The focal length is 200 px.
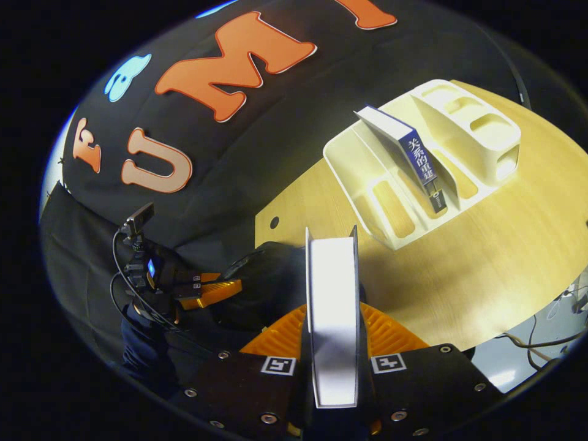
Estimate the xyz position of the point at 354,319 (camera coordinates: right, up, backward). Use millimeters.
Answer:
(36, -70, -104)

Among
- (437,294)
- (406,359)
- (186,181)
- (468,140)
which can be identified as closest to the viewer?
(406,359)

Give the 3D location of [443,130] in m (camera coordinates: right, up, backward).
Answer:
(0.274, 0.204, -0.256)

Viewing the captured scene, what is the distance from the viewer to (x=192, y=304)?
0.998ft

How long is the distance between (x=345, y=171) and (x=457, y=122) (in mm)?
265

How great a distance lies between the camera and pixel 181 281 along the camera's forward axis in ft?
1.10

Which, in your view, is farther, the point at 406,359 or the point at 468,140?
the point at 468,140

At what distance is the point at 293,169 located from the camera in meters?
0.72

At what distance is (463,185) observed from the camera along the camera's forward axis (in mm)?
286

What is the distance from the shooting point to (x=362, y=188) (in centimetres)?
47.0

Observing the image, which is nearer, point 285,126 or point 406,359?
point 406,359

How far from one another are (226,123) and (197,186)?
312 mm

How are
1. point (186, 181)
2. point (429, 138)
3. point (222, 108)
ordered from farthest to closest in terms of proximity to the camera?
1. point (186, 181)
2. point (222, 108)
3. point (429, 138)

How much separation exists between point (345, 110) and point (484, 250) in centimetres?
57.3

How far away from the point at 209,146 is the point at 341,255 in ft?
2.02

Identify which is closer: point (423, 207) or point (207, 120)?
point (423, 207)

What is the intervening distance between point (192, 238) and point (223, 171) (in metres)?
0.54

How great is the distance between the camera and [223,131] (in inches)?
20.79

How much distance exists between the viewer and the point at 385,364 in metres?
0.05

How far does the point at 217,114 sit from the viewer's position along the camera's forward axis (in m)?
0.47

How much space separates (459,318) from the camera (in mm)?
212

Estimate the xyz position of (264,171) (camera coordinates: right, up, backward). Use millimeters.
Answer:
(-112, 205, -704)

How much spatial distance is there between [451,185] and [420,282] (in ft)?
0.71
